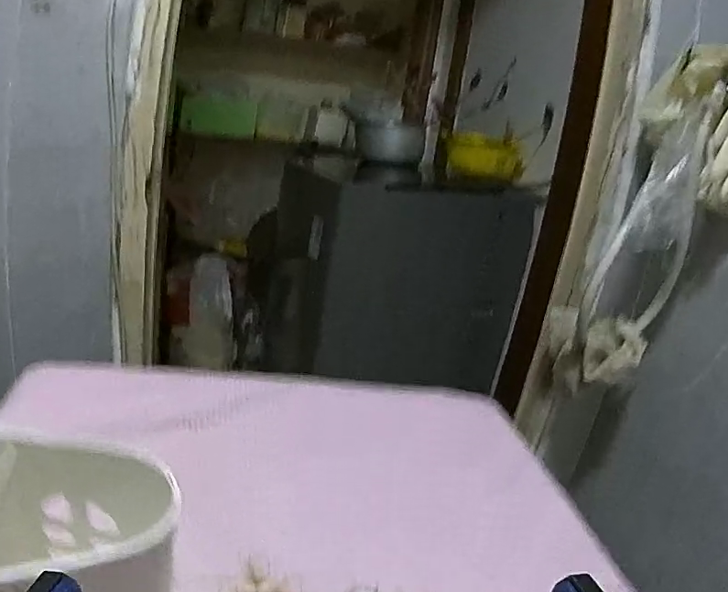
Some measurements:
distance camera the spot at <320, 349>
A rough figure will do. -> 122 cm
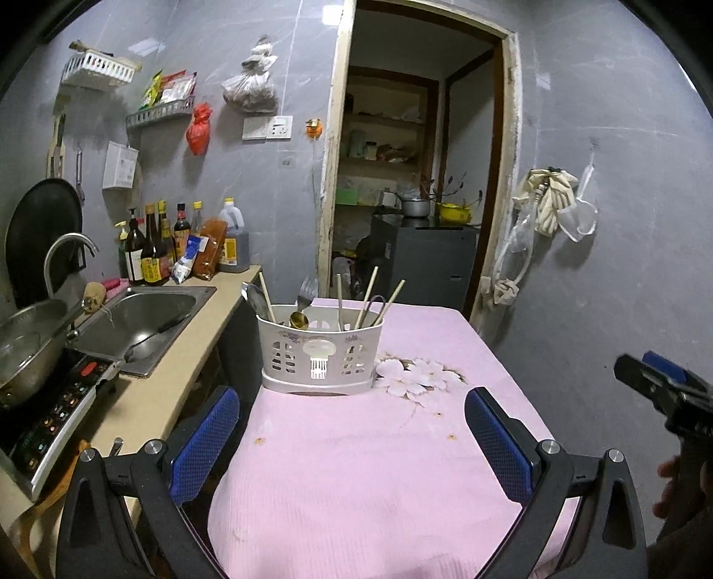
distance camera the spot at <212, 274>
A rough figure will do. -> 80 cm
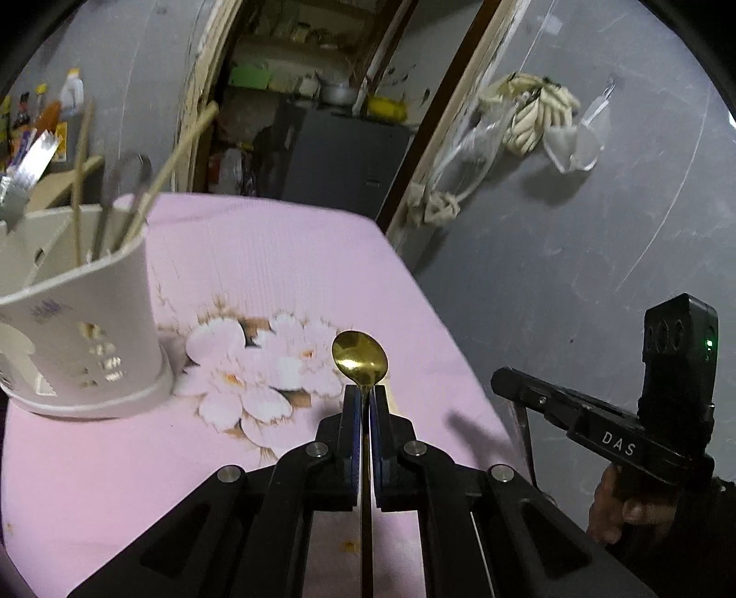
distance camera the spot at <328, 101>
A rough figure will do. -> 103 cm
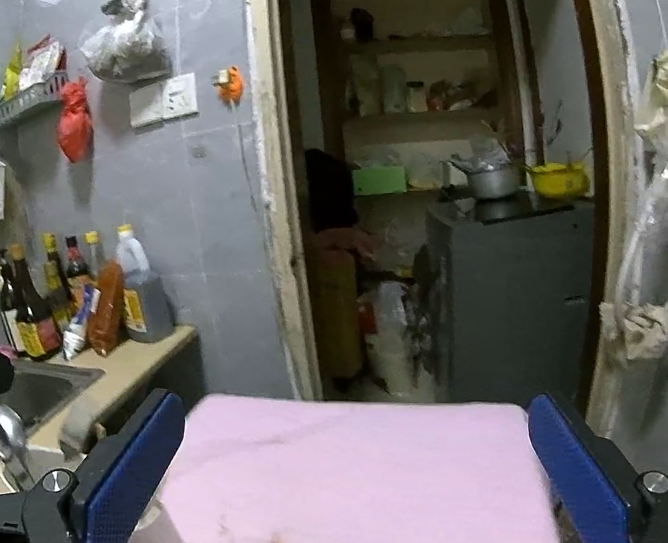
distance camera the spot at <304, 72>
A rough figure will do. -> 184 cm
